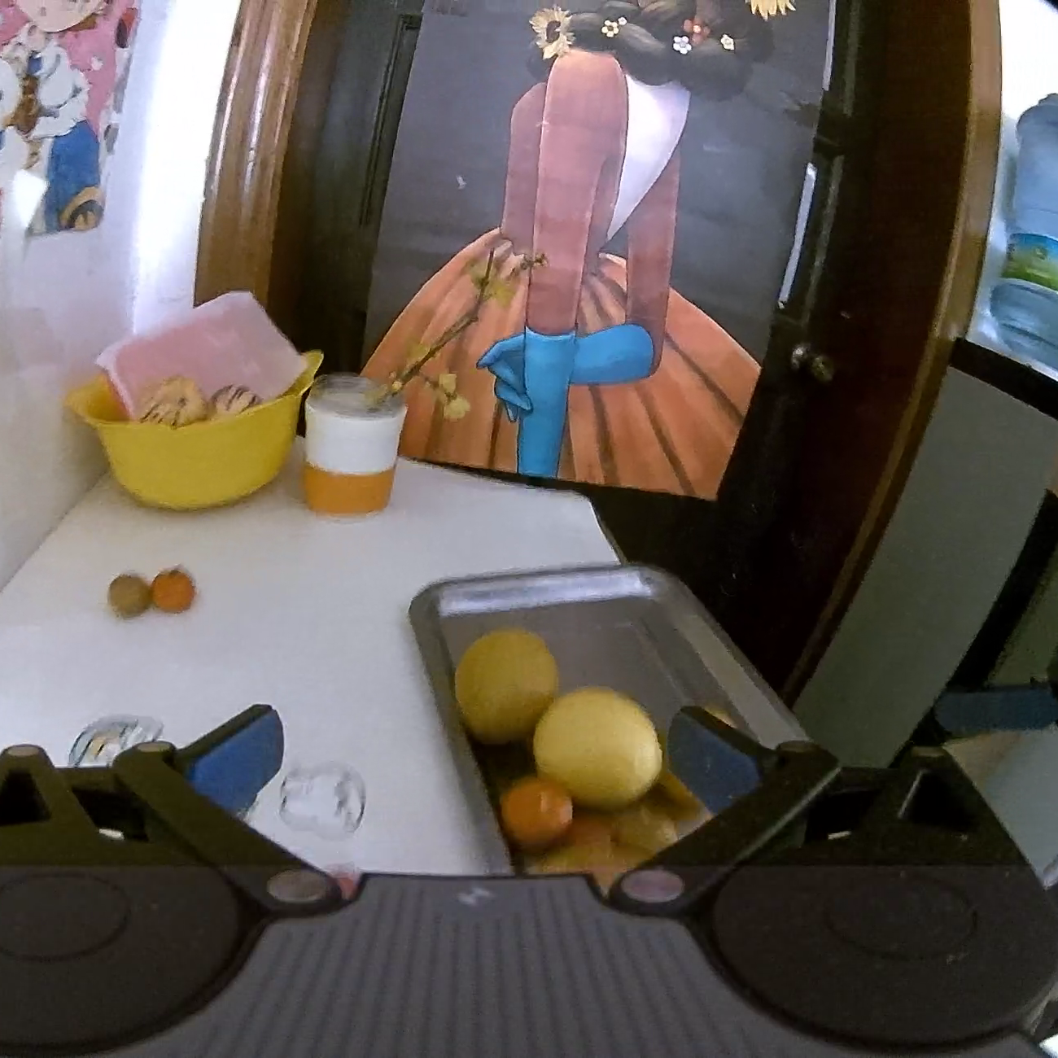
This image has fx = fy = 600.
Which is the smaller object in reality, the lemons or the white-and-orange cup?
lemons
From the camera's view, to reach the white-and-orange cup, which way must the lemons travel horizontally?
left
If the lemons were pushed to the white-and-orange cup, would it move closer to the viewer or farther from the viewer?
farther
To get to the lemons, what vertical direction in the photo does the white-and-orange cup need to move in?
down
